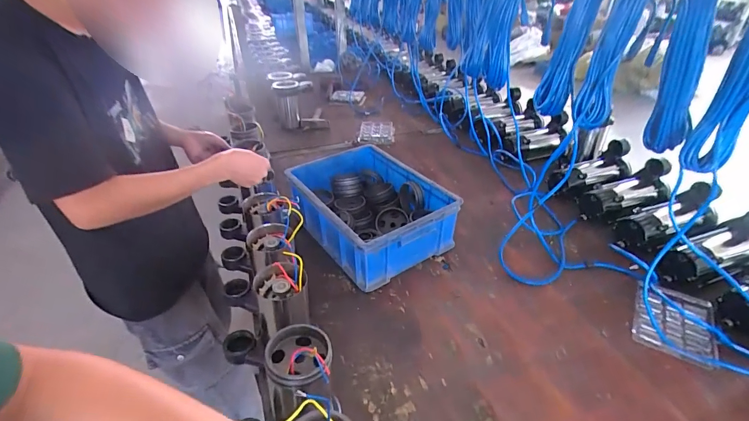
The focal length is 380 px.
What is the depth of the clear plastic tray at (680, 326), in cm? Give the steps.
Endpoints: (632, 319), (718, 349)
Physical size ~ 18.8 cm
Size in pixels = sqrt((718 - 632)**2 + (349 - 319)**2) = 91 px
Depth = focal length * physical size / size in pixels = 380 * 18.8 / 91 = 78.5 cm
